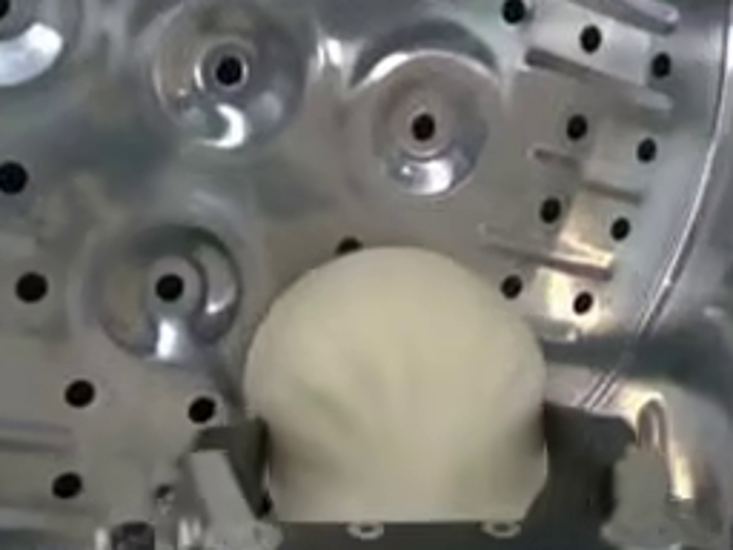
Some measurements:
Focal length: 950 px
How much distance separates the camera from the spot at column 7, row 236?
Close to 20.7 cm.
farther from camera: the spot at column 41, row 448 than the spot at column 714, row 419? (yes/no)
No.
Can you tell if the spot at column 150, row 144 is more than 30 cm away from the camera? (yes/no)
No.
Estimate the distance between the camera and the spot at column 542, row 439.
I'd say 22.9 cm.
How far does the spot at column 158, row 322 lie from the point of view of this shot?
Its depth is about 22.6 cm.
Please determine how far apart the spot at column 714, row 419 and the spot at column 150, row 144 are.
About 17.0 cm apart.
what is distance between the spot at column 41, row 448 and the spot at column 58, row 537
approx 3.0 cm
